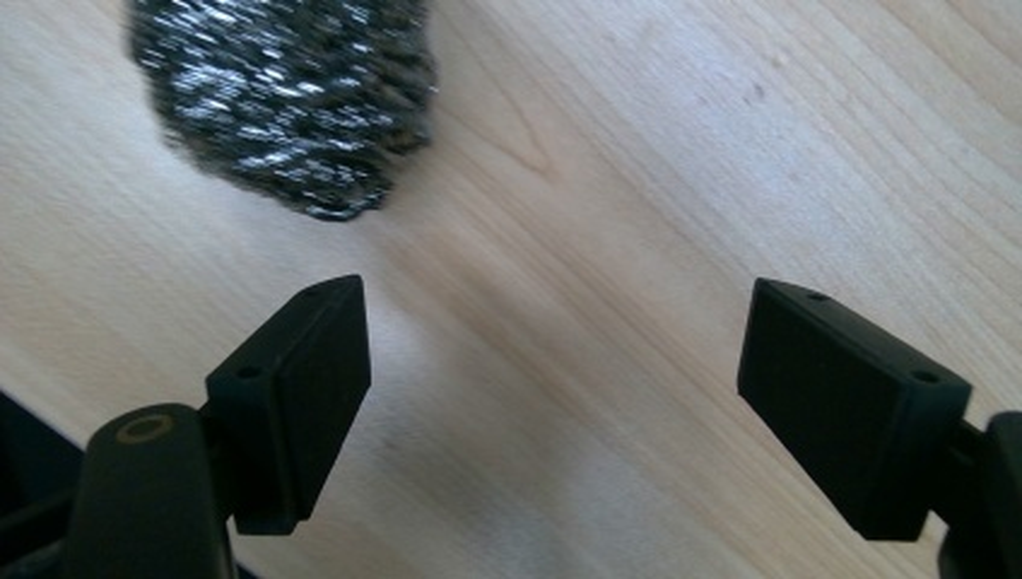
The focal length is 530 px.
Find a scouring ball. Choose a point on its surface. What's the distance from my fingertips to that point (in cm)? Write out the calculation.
Where the fingertips would meet: pixel (551, 319), depth ≈ 11.2 cm
Scouring ball: pixel (292, 80), depth ≈ 8.2 cm
Ahead = object depth − fingertip depth = 8.2 − 11.2 = -3.0 cm
Right of the fingertips ≈ -4.3 cm
Down from the fingertips ≈ -3.9 cm
Total distance = √(ahead² + right² + down²) = √((-3.0)² + (-4.3)² + (-3.9)²) = 6.5 cm
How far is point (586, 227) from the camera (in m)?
0.130
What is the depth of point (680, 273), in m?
0.132
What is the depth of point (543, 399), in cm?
13.6
